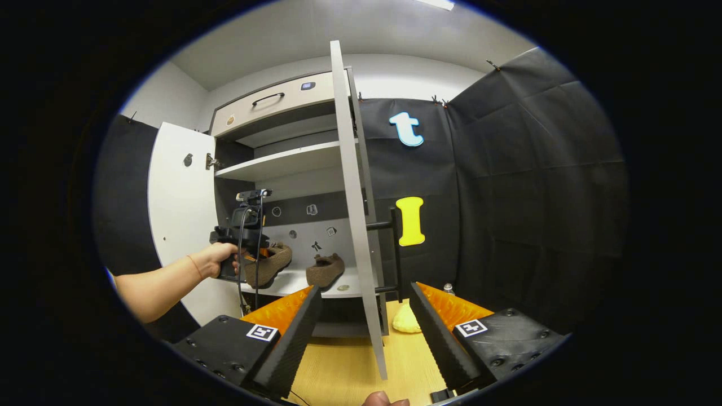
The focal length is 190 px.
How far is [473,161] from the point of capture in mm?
905

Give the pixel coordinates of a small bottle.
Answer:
(448, 288)

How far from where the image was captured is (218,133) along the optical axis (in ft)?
1.362

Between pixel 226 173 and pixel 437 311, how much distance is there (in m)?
0.642

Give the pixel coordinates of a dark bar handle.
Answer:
(398,256)

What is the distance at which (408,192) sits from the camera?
1030mm

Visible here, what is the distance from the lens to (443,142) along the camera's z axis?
3.467ft

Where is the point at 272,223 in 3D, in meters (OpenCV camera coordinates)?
(-0.398, 0.075, 0.730)

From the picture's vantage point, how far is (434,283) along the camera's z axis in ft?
3.455

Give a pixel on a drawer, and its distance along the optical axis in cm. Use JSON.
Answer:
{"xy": [271, 104], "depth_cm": 40.6}

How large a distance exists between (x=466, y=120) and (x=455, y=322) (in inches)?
48.16

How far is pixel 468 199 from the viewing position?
3.222ft

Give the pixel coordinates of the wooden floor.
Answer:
(338, 372)

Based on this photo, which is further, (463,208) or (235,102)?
(463,208)

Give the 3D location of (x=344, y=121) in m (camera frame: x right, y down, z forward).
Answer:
(-0.020, -0.103, 0.171)

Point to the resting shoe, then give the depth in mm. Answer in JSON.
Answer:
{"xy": [326, 269], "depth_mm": 492}

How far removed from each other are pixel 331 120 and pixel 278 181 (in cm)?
37.6

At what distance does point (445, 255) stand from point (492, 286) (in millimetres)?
401

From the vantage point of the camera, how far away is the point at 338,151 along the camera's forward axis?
502 millimetres

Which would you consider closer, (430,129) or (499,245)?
(499,245)

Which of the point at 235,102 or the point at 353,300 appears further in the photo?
the point at 353,300

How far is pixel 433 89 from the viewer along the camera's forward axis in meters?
1.086
